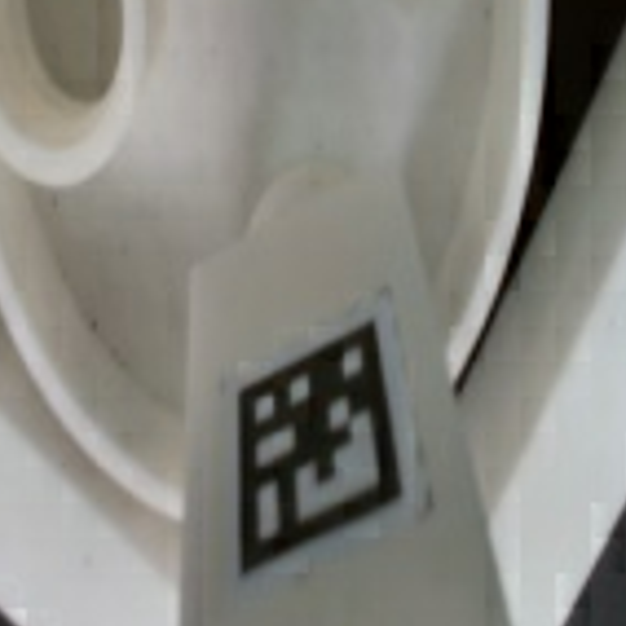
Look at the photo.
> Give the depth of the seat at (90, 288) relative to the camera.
14.1 cm.
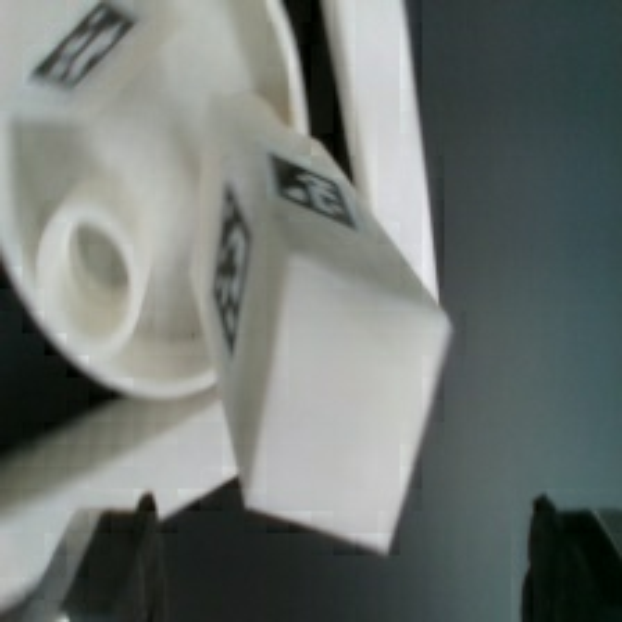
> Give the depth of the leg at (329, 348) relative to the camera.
8.7 cm.
